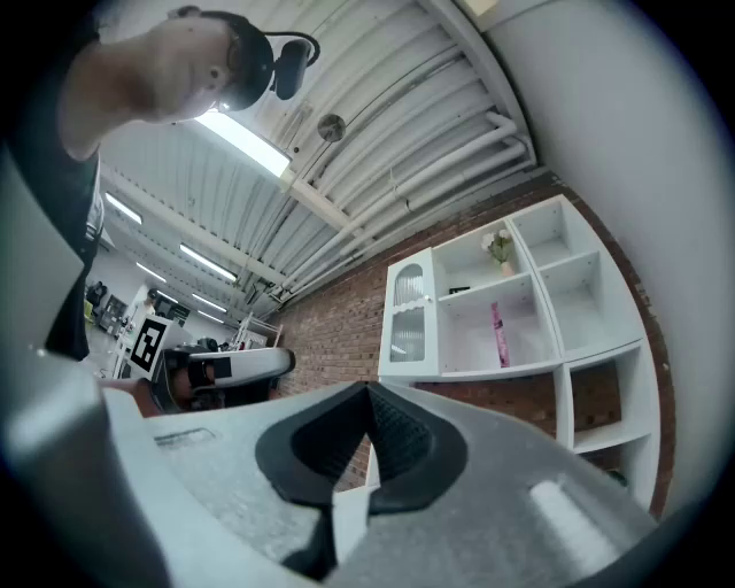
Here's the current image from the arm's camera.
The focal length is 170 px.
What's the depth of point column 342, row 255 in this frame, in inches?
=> About 79.0 inches.
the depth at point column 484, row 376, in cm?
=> About 52.7 centimetres.
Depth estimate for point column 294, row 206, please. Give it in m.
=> About 1.969 metres.
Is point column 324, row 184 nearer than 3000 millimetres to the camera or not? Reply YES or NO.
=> YES.
